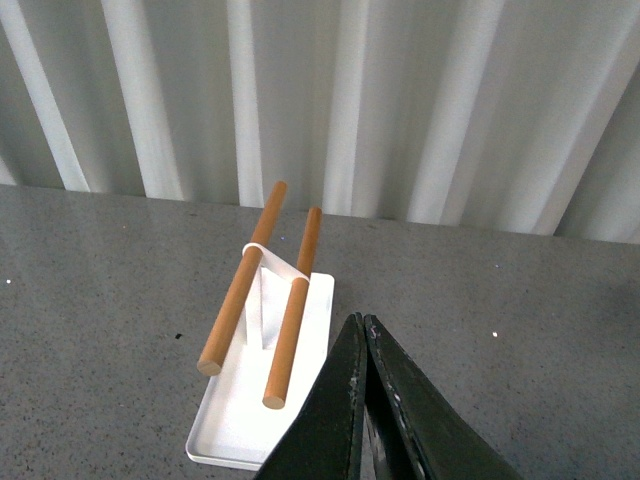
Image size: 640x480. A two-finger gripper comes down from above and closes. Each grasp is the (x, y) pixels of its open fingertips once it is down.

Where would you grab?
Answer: [[222, 270], [291, 260]]

